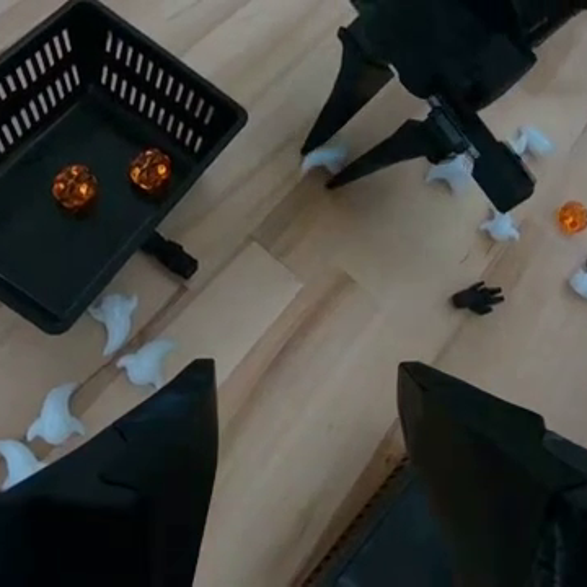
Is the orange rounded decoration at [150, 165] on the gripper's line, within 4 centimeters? No.
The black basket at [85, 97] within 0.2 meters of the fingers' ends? No.
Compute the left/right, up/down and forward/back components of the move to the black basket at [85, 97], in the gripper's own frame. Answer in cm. Left 12.5 centimeters, then up 6.1 centimeters, then forward 24.5 centimeters.
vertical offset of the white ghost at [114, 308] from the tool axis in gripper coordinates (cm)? Down 4.7 centimeters.
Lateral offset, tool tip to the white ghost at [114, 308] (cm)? Left 9.5 centimeters.
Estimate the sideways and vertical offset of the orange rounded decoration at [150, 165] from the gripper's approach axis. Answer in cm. Left 8.2 centimeters, then up 2.3 centimeters.
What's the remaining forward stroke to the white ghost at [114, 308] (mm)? About 168 millimeters.
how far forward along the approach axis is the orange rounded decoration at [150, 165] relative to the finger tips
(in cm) About 21.9 centimeters.
